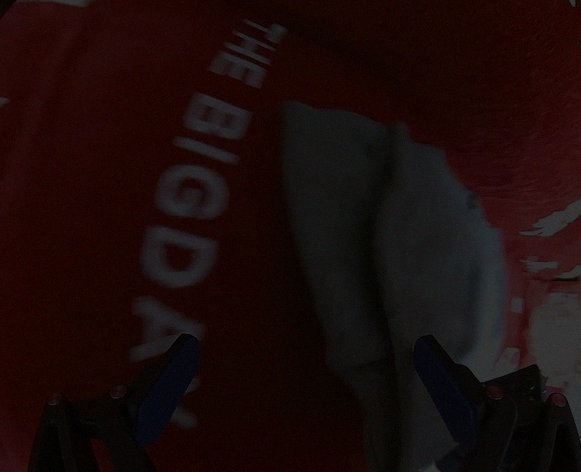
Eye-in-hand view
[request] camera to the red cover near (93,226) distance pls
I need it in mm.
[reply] roughly 115 mm
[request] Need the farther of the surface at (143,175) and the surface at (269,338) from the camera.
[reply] the surface at (269,338)
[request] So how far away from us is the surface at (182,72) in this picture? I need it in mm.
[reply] roughly 146 mm
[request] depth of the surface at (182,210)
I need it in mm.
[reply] roughly 140 mm
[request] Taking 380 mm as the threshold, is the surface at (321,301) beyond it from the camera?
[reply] no
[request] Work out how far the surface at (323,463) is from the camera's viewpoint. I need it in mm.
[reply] roughly 162 mm
